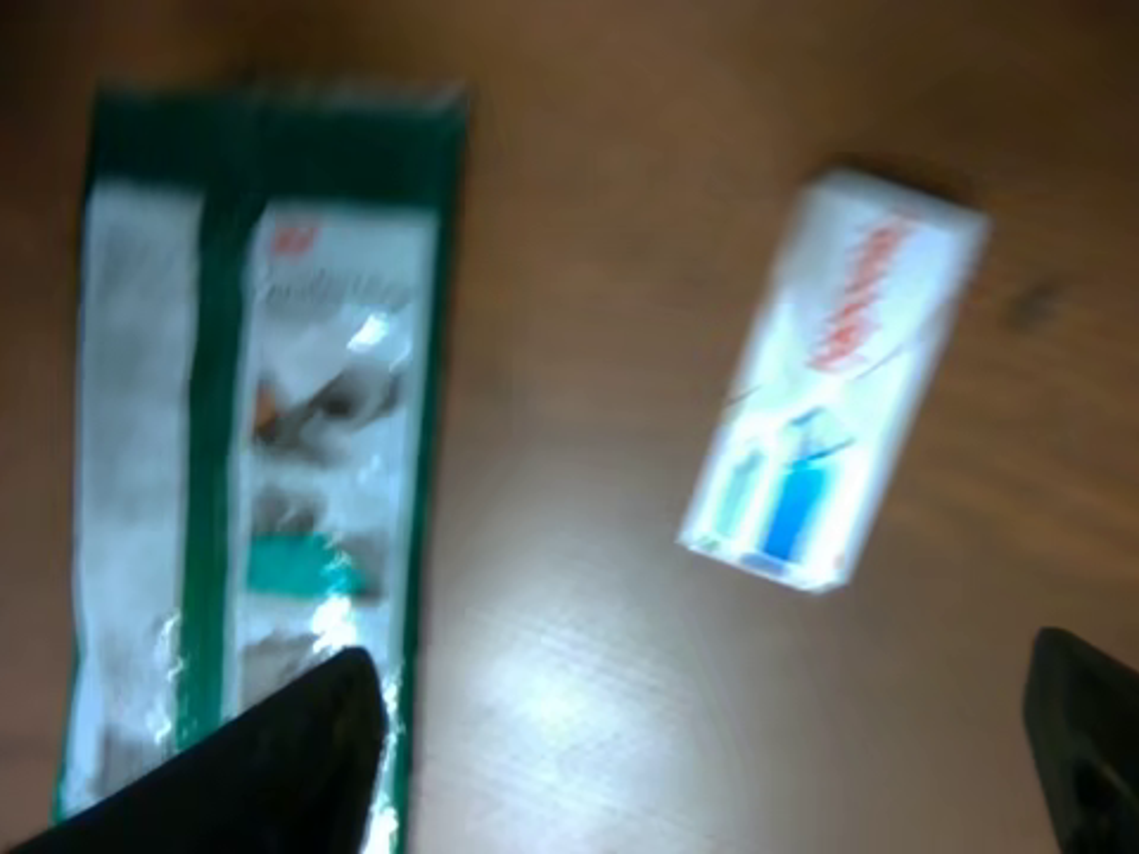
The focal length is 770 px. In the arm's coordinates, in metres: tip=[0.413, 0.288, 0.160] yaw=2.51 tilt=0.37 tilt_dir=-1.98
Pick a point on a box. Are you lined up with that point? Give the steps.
Box: at (836, 411)
Where the gripper would land: (728, 502)
Offset right in the image ≈ 0.034 m
Offset up in the image ≈ 0.030 m
Image right, in the arm's axes = (cos(yaw), sin(yaw)) = (cos(2.51), sin(2.51)) = (-0.807, 0.590)
Image up, in the arm's axes = (-sin(yaw), cos(yaw)) = (-0.590, -0.807)
Move = offset right · image right + offset up · image up = 0.034 · (-0.807, 0.590) + 0.030 · (-0.590, -0.807) = (-0.045, -0.004) m
Goal = tip + move = (0.413, 0.288) + (-0.045, -0.004) = (0.368, 0.284) m
Distance to move = √((-0.045)² + (-0.004)²) = 0.045 m
Lined up (within 0.02 m)? 0.045 ≥ 0.02, so no
